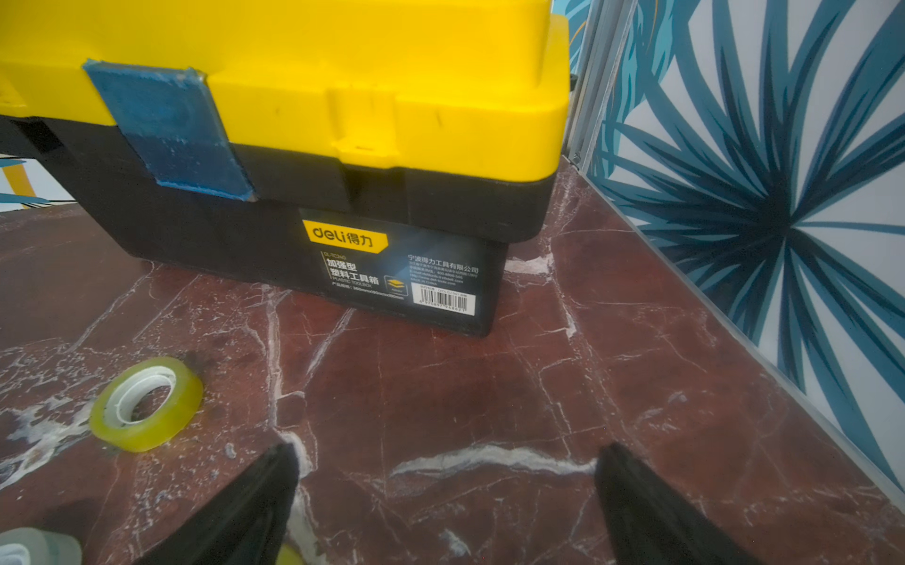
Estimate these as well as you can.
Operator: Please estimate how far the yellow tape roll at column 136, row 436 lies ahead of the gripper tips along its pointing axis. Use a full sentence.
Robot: To be level with the yellow tape roll at column 136, row 436, the gripper must still advance 0.056 metres.
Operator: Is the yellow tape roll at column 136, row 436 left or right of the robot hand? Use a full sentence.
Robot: The yellow tape roll at column 136, row 436 lies to the gripper's left.
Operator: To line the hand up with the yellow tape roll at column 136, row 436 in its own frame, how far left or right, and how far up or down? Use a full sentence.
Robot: The in-plane displacement from the gripper axis to the yellow tape roll at column 136, row 436 amounts to 0.172 metres to the left and 0.064 metres down.
